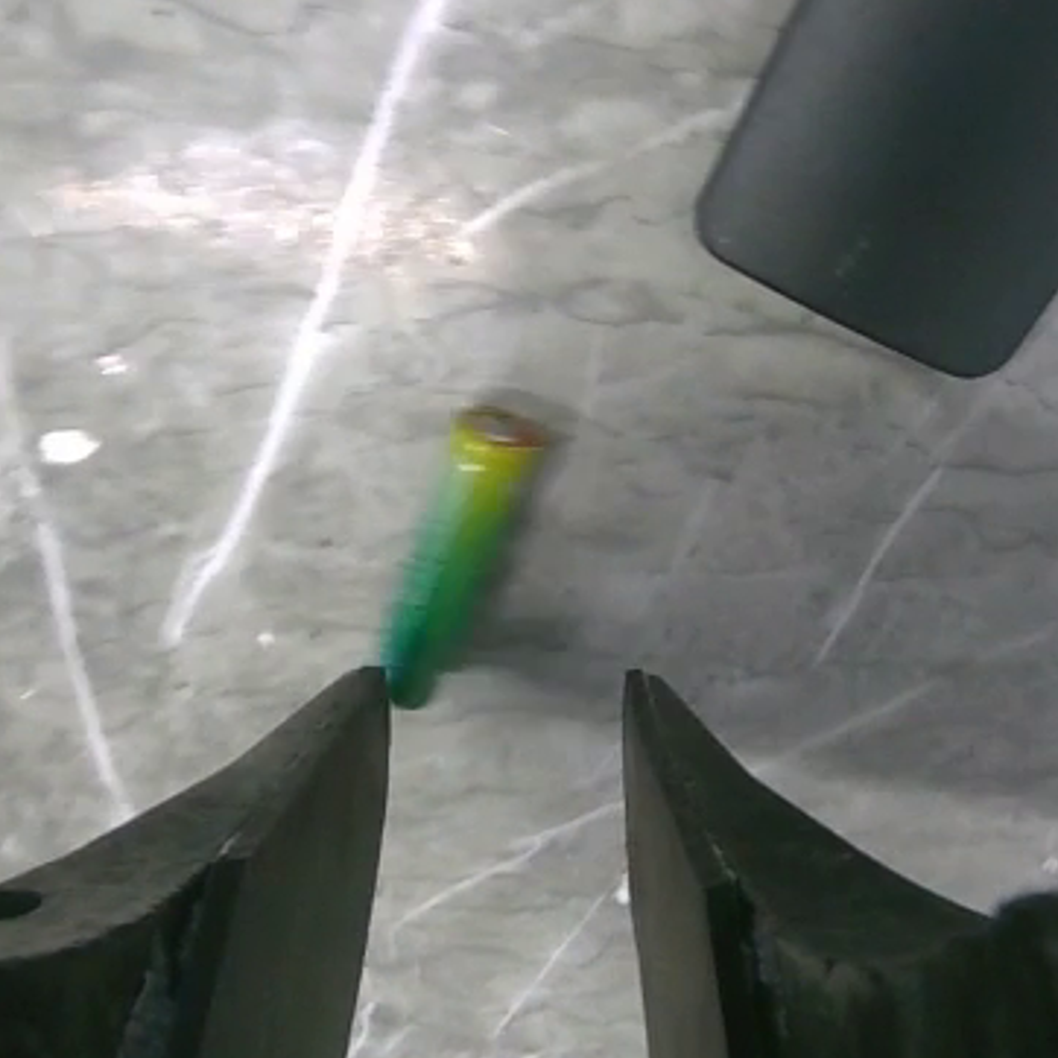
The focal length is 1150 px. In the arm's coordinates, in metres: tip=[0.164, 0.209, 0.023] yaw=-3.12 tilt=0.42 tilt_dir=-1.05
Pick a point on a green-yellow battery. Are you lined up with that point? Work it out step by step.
Green-yellow battery: at (498, 448)
Spot straight below the gripper: (522, 643)
Error right in the image: about -0.001 m
Error up in the image: about 0.031 m
Image right, in the arm's axes = (cos(yaw), sin(yaw)) = (cos(-3.12), sin(-3.12)) = (-1.000, -0.022)
Image up, in the arm's axes = (-sin(yaw), cos(yaw)) = (0.022, -1.000)
Move = error right * image right + error up * image up = -0.001 * (-1.000, -0.022) + 0.031 * (0.022, -1.000) = (0.002, -0.031) m
Goal = tip + move = (0.164, 0.209) + (0.002, -0.031) = (0.166, 0.178) m
Length of the move = sqrt(0.002^2 + (-0.031)^2) = 0.031 m
Lined up (within 0.02 m)? 0.031 >= 0.02, so no
